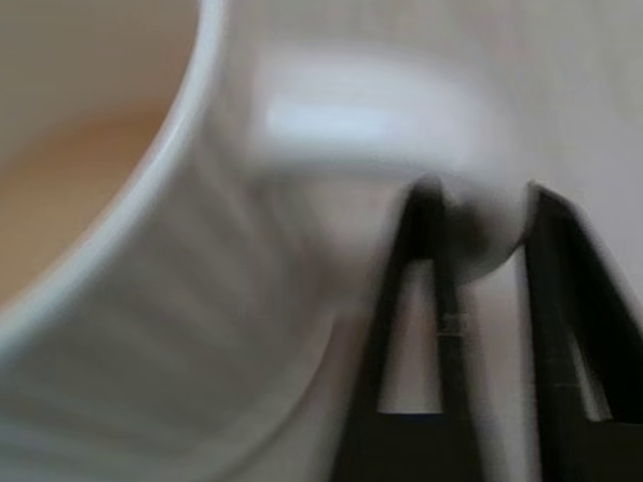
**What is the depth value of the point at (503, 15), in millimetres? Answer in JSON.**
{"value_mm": 178}

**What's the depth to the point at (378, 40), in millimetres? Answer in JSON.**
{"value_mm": 182}

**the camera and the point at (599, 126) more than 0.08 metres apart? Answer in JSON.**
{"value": true}

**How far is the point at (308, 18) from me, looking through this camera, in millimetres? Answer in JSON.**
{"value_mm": 187}

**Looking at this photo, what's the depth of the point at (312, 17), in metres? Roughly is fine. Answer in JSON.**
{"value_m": 0.19}

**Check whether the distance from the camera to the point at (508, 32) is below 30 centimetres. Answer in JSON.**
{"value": true}

